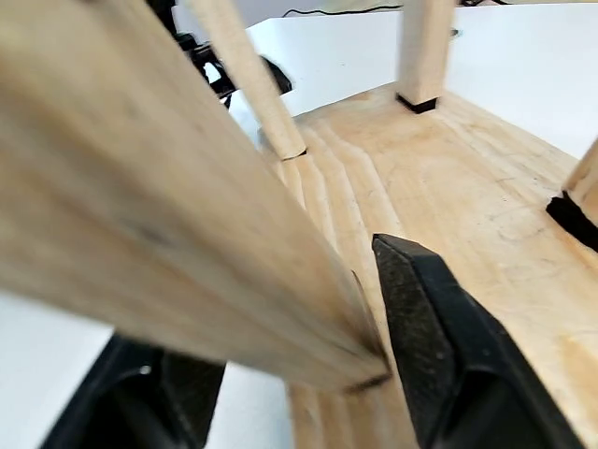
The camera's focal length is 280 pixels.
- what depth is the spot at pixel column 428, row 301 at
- 0.060 meters.
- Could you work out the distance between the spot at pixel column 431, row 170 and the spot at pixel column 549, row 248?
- 0.073 meters.
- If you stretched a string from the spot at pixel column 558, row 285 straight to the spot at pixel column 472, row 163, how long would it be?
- 0.086 meters.
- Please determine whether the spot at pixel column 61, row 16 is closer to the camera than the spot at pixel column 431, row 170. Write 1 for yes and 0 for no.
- 1
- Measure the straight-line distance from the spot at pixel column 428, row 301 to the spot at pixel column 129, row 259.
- 0.056 meters.
